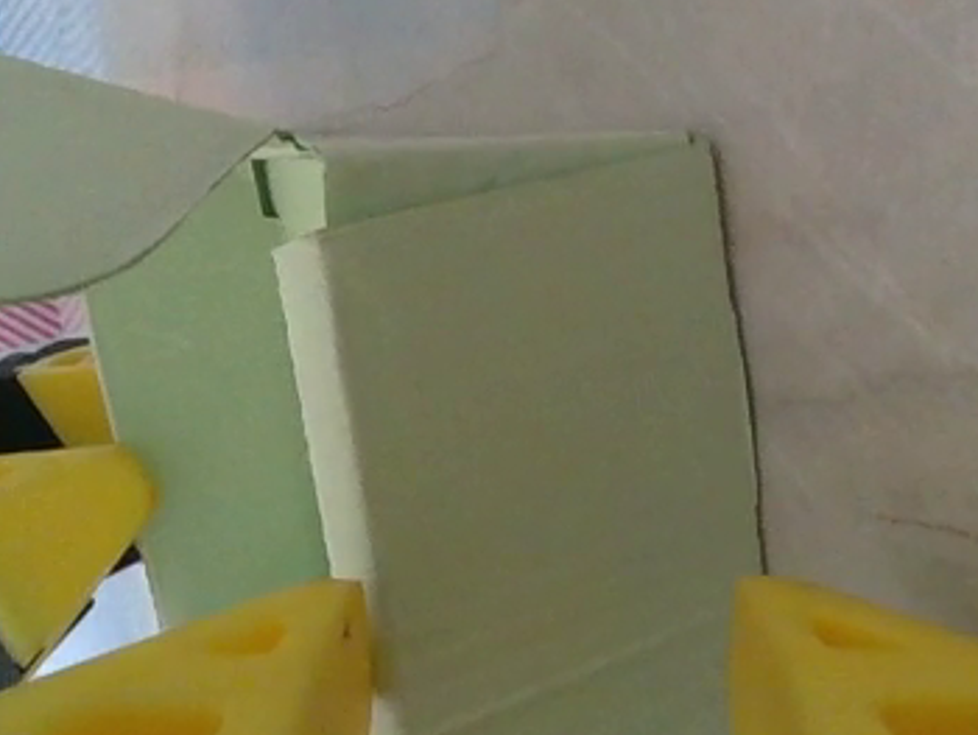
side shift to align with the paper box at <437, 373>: 1 cm to the left
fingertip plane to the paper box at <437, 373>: 1 cm
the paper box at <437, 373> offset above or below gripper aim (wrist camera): 2 cm up
